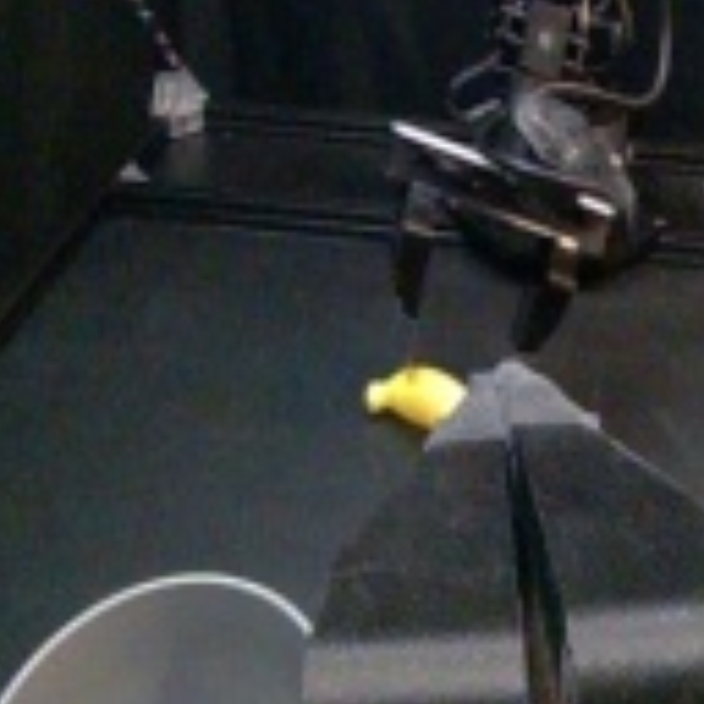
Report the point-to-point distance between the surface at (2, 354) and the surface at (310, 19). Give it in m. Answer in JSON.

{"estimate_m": 0.480}

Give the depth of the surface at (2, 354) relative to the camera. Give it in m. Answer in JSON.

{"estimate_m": 0.725}

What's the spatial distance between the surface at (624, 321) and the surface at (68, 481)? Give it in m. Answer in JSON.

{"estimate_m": 0.440}

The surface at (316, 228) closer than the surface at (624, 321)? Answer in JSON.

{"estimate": false}

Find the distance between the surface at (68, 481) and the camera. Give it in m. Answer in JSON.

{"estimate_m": 0.608}

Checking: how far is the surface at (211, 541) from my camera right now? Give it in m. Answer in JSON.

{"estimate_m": 0.552}

